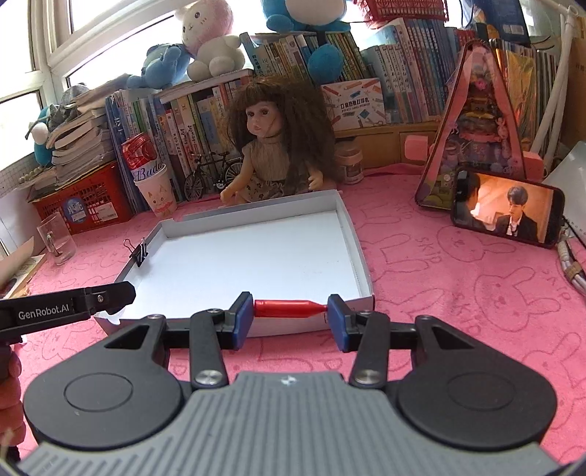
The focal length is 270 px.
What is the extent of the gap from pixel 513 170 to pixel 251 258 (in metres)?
0.378

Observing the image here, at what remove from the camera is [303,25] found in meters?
0.457

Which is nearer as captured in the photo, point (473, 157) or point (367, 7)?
point (473, 157)

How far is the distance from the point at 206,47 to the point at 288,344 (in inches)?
24.11

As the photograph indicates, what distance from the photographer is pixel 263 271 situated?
12.78 inches

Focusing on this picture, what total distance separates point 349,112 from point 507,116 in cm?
30.6

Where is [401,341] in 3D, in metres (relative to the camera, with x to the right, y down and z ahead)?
(0.038, 0.037, 0.083)

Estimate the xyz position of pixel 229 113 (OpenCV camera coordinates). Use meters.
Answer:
(-0.108, -0.216, 0.453)

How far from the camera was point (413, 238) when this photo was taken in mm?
326

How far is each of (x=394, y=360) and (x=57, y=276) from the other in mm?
617

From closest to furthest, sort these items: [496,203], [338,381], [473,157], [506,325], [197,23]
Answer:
1. [338,381]
2. [506,325]
3. [496,203]
4. [473,157]
5. [197,23]

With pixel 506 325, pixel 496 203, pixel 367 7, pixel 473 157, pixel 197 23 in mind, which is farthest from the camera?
pixel 197 23

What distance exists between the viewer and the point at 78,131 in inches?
18.23

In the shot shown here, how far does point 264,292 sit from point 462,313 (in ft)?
0.676

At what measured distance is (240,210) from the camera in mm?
425

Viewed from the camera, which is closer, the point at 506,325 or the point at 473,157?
the point at 506,325

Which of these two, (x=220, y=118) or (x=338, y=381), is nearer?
(x=338, y=381)

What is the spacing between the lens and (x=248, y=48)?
0.472 m

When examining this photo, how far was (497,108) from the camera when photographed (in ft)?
0.811

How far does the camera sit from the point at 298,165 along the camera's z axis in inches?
17.59

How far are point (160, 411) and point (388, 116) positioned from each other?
561 millimetres

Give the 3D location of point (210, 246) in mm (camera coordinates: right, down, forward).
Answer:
(-119, 20, 398)

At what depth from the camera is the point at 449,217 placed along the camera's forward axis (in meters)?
0.346
